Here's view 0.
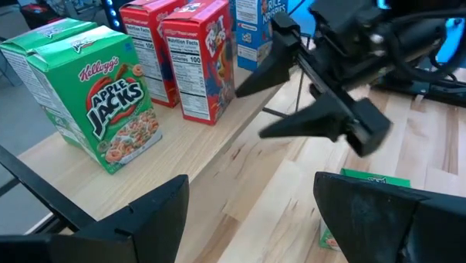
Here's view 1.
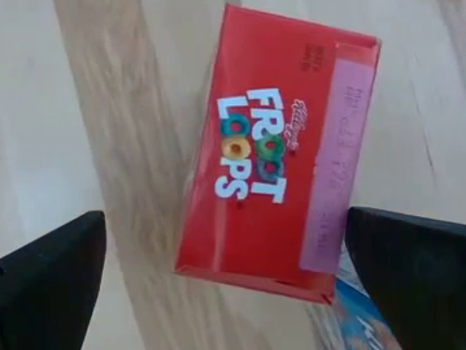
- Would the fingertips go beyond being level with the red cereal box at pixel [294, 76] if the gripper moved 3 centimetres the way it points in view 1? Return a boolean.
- true
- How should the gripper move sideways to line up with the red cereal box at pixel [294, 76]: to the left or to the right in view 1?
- right
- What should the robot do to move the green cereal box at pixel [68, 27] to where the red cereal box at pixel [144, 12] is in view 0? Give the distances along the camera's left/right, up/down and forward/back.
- right: 6.2 centimetres / up: 2.7 centimetres / forward: 2.7 centimetres
